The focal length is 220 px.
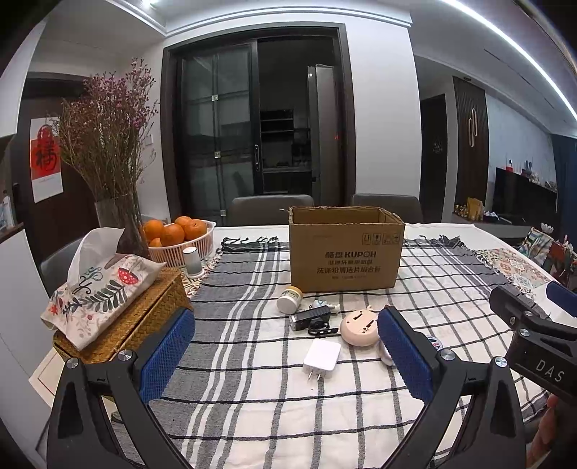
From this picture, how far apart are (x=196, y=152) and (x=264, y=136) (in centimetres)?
216.0

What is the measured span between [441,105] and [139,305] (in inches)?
147.83

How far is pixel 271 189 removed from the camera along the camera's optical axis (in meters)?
3.585

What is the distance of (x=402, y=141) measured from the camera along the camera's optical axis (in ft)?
4.745

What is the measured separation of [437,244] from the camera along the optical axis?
0.649 meters

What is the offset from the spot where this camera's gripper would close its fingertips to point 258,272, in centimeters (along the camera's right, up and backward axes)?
(-7.1, -3.2, -42.2)

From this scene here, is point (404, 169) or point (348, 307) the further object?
point (404, 169)

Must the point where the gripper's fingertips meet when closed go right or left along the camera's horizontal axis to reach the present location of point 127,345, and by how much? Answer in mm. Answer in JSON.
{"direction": "left", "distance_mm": 206}

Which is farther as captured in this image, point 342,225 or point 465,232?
point 465,232

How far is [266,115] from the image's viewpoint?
323.0cm

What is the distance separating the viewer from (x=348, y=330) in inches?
12.37

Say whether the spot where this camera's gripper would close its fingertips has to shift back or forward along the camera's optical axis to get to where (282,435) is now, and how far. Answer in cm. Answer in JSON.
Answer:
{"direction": "forward", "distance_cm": 5.7}

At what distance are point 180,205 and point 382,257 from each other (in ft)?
6.048

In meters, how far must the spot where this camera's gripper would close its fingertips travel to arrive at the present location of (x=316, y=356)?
0.196

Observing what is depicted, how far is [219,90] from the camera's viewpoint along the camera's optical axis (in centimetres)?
143.6

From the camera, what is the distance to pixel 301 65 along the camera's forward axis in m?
2.770

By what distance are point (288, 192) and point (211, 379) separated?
3.495 m

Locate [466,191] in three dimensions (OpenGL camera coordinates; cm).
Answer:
(244.2, 73.9, -221.0)

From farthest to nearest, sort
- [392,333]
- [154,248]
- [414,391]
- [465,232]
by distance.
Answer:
1. [465,232]
2. [154,248]
3. [392,333]
4. [414,391]

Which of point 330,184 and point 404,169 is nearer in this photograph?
point 404,169

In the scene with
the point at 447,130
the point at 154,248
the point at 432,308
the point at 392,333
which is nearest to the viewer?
the point at 392,333

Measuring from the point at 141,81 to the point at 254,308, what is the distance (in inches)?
23.05

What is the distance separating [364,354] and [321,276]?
18.3 cm

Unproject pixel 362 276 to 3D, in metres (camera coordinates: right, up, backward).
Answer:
(0.158, -0.065, -0.435)

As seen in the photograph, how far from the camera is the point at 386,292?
44.0cm

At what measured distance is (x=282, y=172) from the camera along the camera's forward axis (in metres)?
3.468

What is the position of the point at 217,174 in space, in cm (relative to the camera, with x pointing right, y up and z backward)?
(-57.4, 59.1, -173.1)
